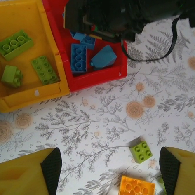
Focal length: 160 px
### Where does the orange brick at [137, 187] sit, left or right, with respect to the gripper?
right

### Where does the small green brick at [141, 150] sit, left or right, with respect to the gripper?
right

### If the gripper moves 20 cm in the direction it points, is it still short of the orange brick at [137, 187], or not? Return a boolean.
false

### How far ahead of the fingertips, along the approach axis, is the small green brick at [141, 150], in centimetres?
16

